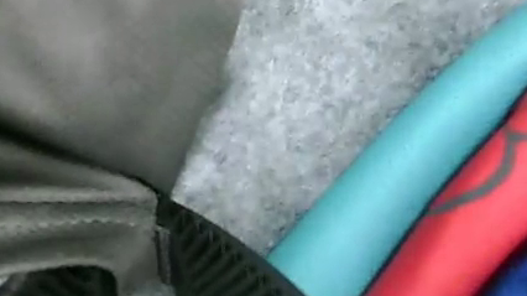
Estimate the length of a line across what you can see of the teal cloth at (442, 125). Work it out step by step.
Actual span ≈ 1.6 cm
Opposite edges: (414, 99), (471, 151)
Span in the image = √((471 - 414)² + (151 - 99)²) = 77 px
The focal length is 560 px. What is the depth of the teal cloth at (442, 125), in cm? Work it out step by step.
Distance = focal length · actual span / span in the image = 560 · 1.6 / 77 = 11.6 cm
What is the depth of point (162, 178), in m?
0.118
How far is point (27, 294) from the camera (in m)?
0.097
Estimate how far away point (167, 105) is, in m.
0.112
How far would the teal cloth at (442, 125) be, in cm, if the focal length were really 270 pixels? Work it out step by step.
Distance = focal length · actual span / span in the image = 270 · 1.6 / 77 = 5.6 cm
